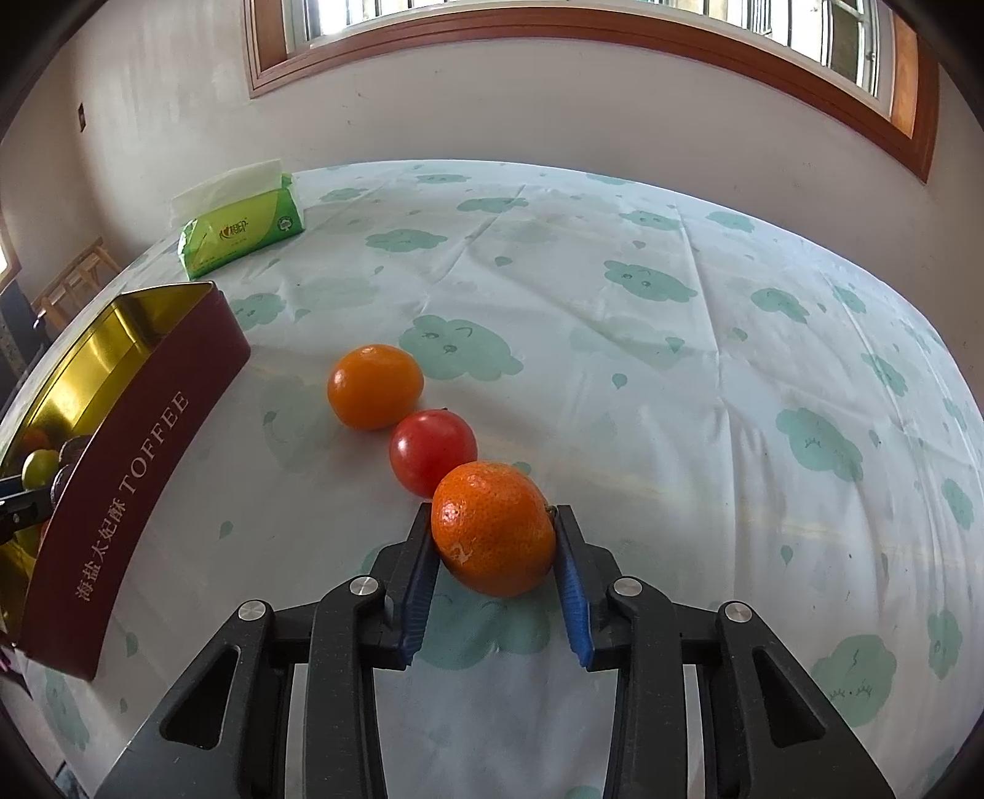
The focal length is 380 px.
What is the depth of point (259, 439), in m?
0.155
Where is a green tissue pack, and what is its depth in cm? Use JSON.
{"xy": [237, 228], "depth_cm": 26.6}
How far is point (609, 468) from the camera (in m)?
0.143
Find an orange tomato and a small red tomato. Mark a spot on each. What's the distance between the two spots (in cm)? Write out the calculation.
Orange tomato: at (377, 384), depth ≈ 13.9 cm
Small red tomato: at (432, 442), depth ≈ 12.4 cm
Gap across the image ≈ 3.1 cm
Depth gap = 13.9 - 12.4 = 1.5 cm
Straight-line distance = √(gap across the image² + depth gap²) = √(3.1² + 1.5²) = 3.4 cm
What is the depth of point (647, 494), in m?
0.135
